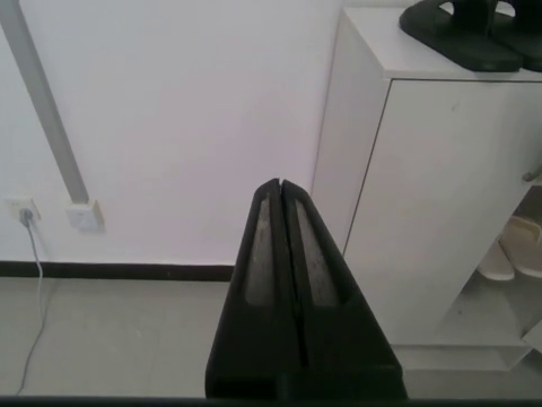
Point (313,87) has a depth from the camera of 65.7 centimetres.
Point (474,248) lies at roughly 57.5 centimetres from the camera.
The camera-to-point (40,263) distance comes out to 90.3 centimetres.
